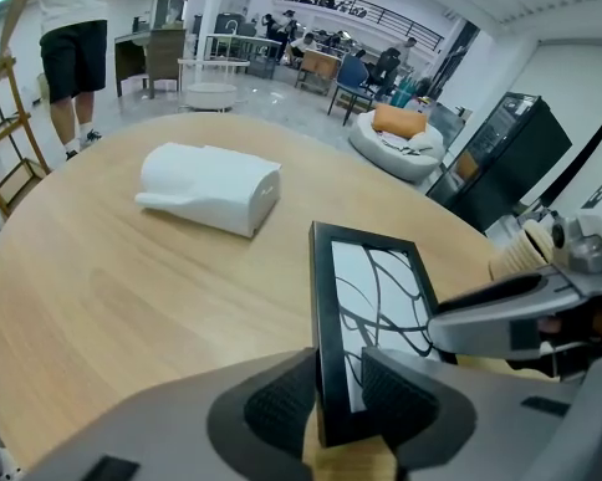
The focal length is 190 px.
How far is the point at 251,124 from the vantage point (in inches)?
11.73

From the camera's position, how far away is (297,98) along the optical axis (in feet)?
8.02

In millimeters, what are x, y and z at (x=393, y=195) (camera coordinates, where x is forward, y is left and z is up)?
(256, -136, 70)

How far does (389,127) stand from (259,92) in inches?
72.81

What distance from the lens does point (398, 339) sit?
0.10 m

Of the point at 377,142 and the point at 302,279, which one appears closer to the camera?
the point at 302,279

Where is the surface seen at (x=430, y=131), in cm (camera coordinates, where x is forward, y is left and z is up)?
(143.9, -121.5, 111.6)

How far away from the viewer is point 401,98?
3.37 m

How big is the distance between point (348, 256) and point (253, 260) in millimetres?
70

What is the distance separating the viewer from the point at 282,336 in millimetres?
105

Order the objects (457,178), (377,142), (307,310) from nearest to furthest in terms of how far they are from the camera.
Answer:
(307,310) < (457,178) < (377,142)

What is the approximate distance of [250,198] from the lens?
0.405 ft

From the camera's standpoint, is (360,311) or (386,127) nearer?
(360,311)

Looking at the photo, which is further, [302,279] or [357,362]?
[302,279]

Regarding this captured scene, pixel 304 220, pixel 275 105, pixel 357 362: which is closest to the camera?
pixel 357 362

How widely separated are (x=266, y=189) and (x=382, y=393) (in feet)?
0.49

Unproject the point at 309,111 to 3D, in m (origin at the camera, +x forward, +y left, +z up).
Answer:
(2.104, -0.050, 1.596)

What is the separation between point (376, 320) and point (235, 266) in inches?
4.06

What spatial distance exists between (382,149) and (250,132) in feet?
4.77

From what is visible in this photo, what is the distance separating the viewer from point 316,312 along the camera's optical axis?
0.11 metres

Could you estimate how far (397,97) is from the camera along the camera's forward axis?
134.54 inches

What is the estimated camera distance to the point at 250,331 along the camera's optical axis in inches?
4.09

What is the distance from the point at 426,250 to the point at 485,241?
233mm
